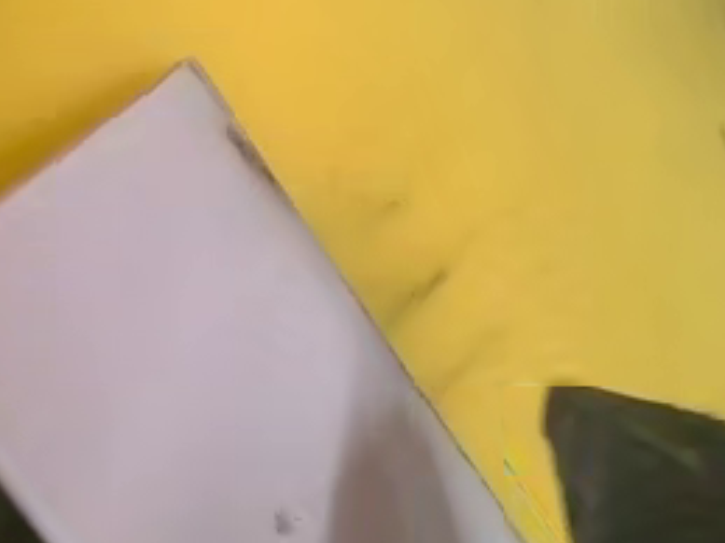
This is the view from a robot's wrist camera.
Query: The matchbox located at (236,513) from pixel (572,494), distance?
Result: ~1.3 inches
Query: Which object lies further away from the lens, the matchbox located at (236,513) or pixel (407,387)?
Result: Pixel (407,387)
Query: I'd like to know which is nearer the camera: pixel (566,345) or pixel (572,494).
Result: Pixel (572,494)
Query: Which lies at a shorter distance from the camera: pixel (169,46) or pixel (673,107)?
Result: Pixel (169,46)
Query: Looking at this photo, what's the depth of pixel (398,127)?
Result: ~6.2 inches
Query: In this image, is pixel (256,390) over 2 inches away from the camera? Return a boolean.
Result: True
Query: what's the real distance pixel (407,387) to pixel (566,345)
Result: ~2.6 inches
